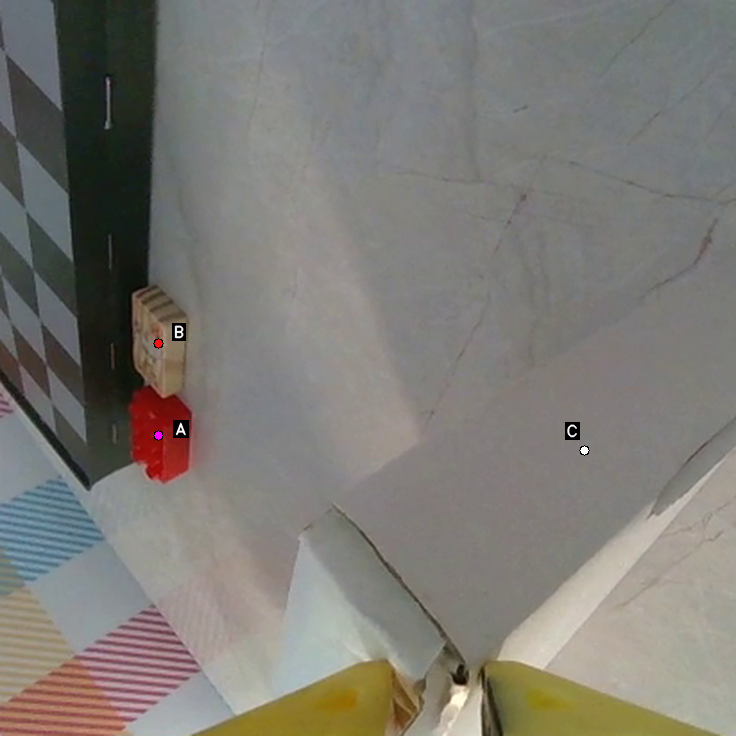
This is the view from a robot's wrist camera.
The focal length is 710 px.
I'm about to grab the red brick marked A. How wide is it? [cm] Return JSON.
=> {"result_cm": 3.6}
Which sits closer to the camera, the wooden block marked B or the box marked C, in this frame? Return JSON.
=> {"result": "box"}
